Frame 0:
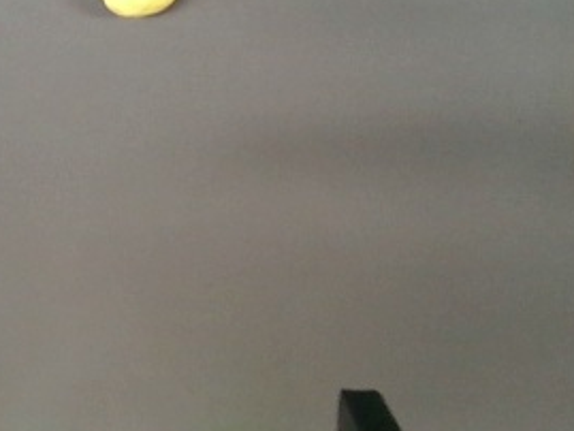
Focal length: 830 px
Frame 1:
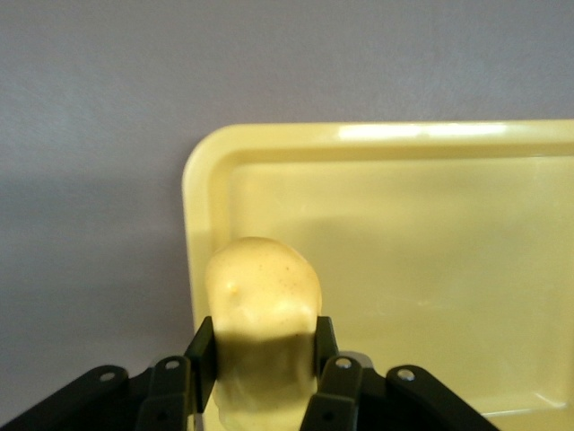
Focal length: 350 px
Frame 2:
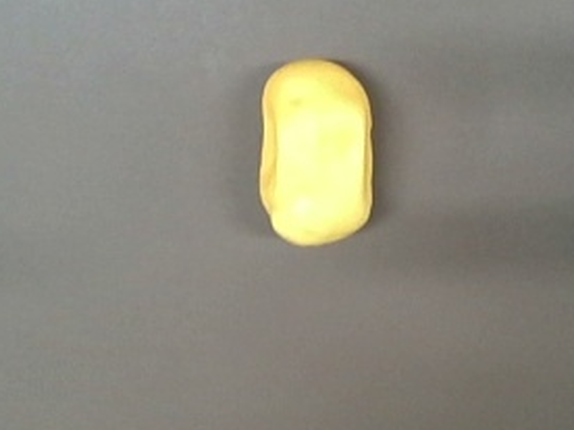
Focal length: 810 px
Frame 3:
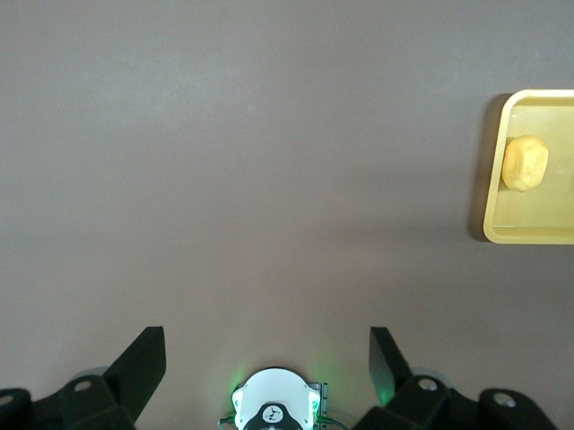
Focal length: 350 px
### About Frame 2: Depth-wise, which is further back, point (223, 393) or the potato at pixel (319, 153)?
point (223, 393)

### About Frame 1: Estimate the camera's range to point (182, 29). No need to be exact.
21 centimeters

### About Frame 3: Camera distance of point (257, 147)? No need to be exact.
61 centimeters

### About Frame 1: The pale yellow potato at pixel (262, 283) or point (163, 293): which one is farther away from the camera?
point (163, 293)

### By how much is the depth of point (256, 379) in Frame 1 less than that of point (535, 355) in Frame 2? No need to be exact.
30 centimeters

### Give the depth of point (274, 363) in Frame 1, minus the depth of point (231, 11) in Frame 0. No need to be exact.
-45 centimeters

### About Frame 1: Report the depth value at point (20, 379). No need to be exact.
24 centimeters

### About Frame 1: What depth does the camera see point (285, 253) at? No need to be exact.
15 centimeters

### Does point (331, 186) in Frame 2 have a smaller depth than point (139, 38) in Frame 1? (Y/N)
N

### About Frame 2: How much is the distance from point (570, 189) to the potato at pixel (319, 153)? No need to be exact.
14 centimeters

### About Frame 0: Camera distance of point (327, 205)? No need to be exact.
64 centimeters

